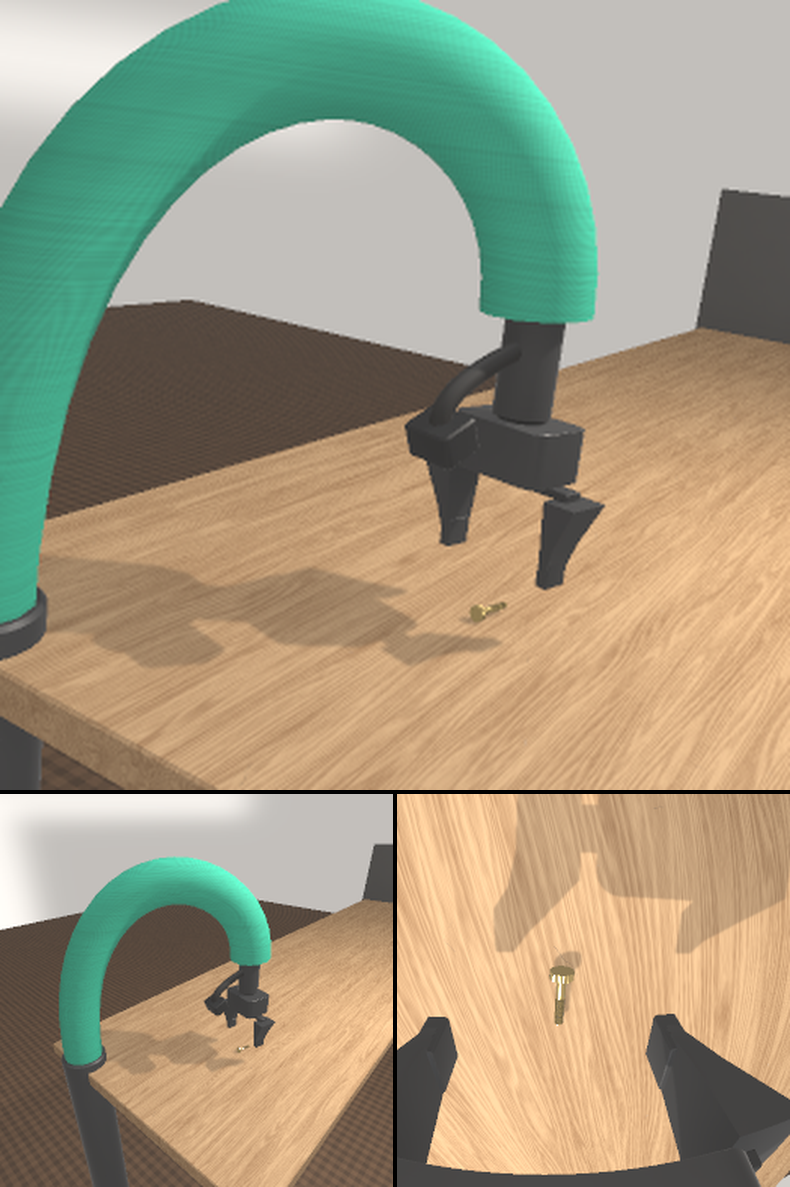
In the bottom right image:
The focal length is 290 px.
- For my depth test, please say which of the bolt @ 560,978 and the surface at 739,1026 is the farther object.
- The surface at 739,1026 is the farther one.
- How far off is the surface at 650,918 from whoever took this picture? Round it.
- Its depth is about 14 centimetres.
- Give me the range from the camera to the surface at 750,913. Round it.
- 14 centimetres.
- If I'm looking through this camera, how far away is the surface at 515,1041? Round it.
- It's 16 centimetres away.
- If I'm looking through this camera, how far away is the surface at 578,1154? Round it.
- That's 23 centimetres.
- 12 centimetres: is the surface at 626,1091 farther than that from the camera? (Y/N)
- Y
